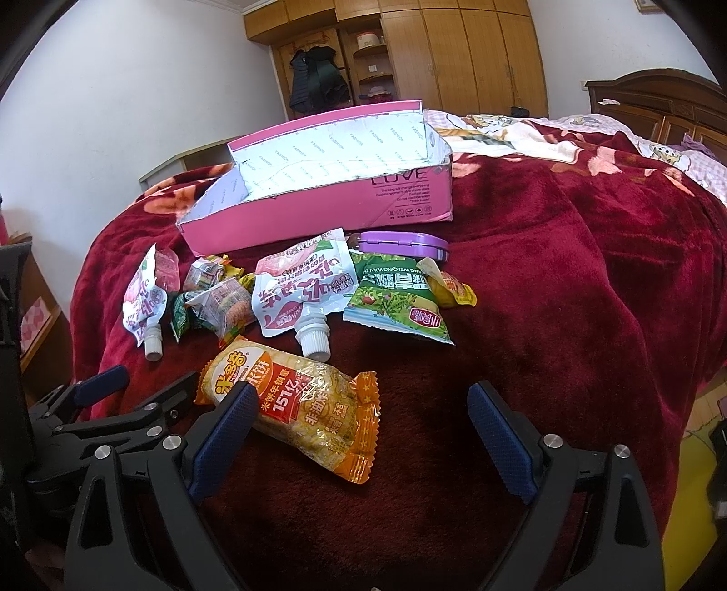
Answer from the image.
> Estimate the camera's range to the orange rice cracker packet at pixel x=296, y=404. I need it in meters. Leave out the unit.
0.113
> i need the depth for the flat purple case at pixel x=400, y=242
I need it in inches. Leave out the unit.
6.7
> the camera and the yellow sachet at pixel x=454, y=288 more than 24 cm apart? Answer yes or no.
No.
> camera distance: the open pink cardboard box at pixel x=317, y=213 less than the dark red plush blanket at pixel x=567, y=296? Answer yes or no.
No.
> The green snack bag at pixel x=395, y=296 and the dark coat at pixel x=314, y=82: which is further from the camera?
dark coat
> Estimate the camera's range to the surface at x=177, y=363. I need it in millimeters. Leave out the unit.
169
